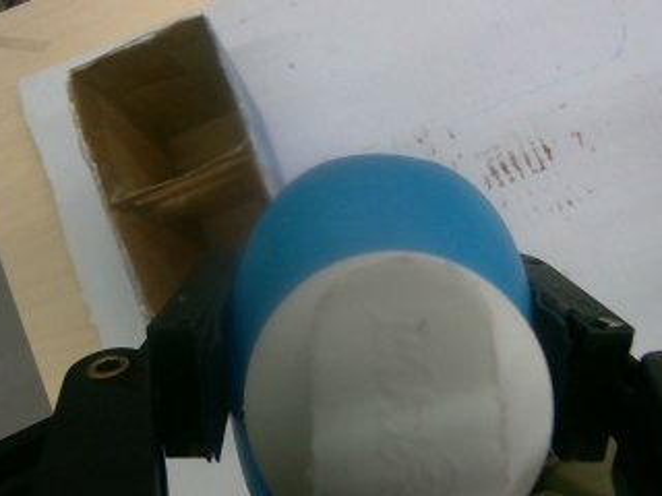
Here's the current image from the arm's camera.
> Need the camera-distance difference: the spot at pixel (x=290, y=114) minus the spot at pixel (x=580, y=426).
0.371 m farther.
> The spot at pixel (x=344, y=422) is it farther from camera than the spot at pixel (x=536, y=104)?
No
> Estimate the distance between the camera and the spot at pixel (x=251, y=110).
The depth is 0.346 m.
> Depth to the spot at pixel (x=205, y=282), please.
Roughly 0.092 m from the viewpoint.
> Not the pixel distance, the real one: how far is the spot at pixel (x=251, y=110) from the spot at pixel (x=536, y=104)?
Around 0.284 m, point to point.
